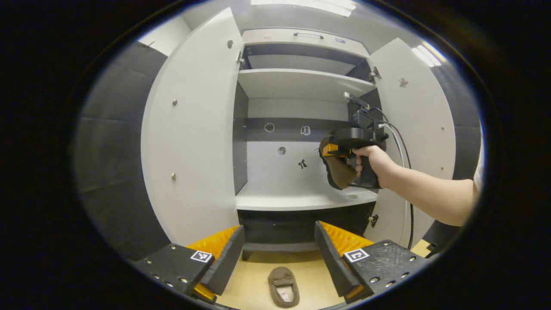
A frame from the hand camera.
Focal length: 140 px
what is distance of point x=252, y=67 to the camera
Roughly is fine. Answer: 51 cm
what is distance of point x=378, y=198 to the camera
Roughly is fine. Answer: 35 cm
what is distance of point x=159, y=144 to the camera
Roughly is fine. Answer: 10 cm
